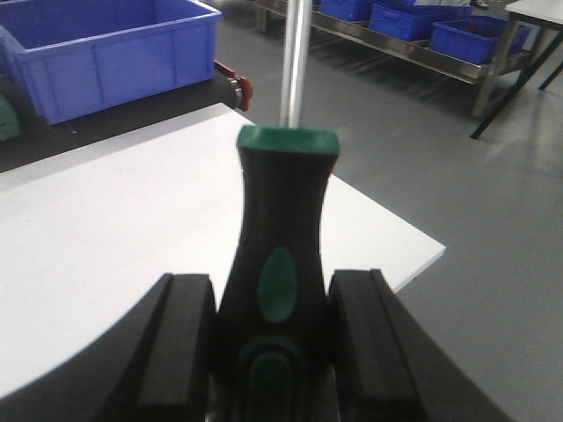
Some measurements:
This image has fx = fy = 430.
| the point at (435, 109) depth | 2753 mm. |
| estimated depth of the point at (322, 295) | 102 mm. |
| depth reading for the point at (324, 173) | 99 mm. |
